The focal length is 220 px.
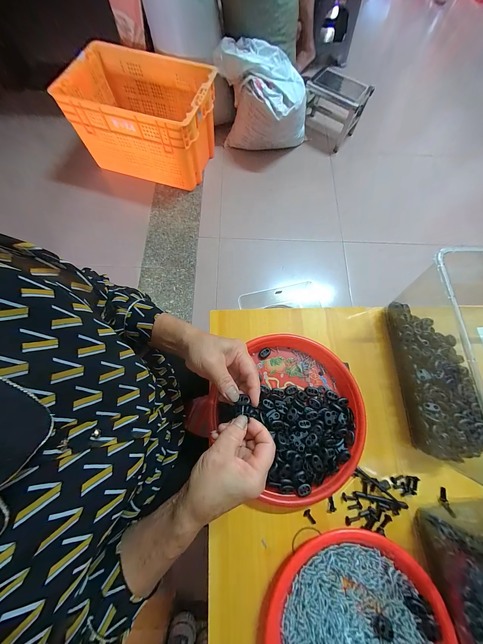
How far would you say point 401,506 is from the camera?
32.0 cm

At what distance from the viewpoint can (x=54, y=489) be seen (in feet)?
0.565

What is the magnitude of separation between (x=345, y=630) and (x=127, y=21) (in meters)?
1.899

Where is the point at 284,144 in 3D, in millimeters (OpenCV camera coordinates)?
(247, -1031, 1255)

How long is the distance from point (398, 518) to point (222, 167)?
1.547 meters

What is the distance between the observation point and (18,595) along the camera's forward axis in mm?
147

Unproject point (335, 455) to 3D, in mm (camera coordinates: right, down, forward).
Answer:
(140, 198, 321)

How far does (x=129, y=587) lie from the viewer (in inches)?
8.73

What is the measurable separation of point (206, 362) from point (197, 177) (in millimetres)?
1147

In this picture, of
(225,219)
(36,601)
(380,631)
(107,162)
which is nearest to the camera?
(36,601)

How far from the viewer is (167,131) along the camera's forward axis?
85.6 cm

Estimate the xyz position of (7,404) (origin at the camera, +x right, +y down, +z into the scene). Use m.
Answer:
(-0.166, 0.058, 0.153)

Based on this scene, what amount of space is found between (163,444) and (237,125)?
59.23 inches

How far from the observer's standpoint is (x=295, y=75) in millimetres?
1091

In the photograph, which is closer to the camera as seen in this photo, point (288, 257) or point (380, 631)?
point (380, 631)

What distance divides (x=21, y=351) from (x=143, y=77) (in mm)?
1486

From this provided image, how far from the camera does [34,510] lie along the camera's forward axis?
0.520ft

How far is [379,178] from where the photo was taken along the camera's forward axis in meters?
1.493

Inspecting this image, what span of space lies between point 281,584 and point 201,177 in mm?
1373

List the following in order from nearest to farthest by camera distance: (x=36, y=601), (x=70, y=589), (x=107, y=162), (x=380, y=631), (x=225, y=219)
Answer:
1. (x=36, y=601)
2. (x=70, y=589)
3. (x=380, y=631)
4. (x=107, y=162)
5. (x=225, y=219)

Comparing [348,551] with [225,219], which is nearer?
[348,551]

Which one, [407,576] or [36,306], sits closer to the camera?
[36,306]

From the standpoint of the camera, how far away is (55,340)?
0.198 m
